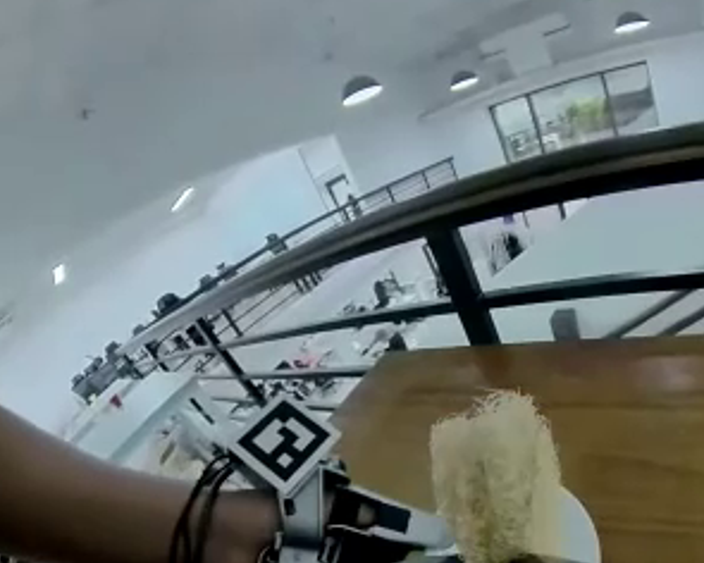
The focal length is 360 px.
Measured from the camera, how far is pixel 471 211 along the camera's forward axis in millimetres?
580

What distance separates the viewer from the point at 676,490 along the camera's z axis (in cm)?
21.1

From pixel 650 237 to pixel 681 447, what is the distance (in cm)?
172.6

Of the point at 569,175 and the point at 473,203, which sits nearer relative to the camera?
the point at 569,175

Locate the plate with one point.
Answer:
(576, 530)

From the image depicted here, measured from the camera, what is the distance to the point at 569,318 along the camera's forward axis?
80.27 inches

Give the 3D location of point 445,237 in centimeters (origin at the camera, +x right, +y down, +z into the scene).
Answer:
(17.0, -8.7, 68.3)

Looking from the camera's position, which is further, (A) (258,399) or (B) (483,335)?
(A) (258,399)

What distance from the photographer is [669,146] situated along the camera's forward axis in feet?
1.15

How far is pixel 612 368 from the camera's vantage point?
1.319ft

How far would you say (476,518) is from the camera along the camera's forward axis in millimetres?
82

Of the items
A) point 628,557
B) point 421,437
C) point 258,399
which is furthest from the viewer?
point 258,399

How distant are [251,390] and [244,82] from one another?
4.12 meters

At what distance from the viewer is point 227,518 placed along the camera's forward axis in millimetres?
235

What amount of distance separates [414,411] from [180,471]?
1.28 metres

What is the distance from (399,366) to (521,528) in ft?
2.28

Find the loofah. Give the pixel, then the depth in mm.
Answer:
(490, 466), 86 mm

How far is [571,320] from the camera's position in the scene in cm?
203.3

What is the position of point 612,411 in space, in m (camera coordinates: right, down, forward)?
(0.315, 0.151, 0.343)
